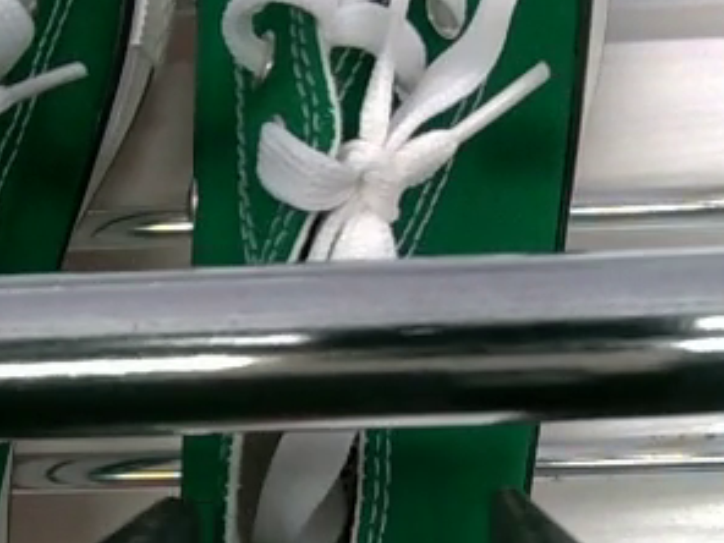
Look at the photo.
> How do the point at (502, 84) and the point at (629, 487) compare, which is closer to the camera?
The point at (502, 84) is nearer the lens.
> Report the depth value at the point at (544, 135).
About 16.9 cm from the camera.
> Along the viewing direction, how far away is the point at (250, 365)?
It's about 11.0 cm away.
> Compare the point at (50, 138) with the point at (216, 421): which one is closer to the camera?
Looks like the point at (216, 421).
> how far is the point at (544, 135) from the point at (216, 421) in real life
roughly 8.4 cm
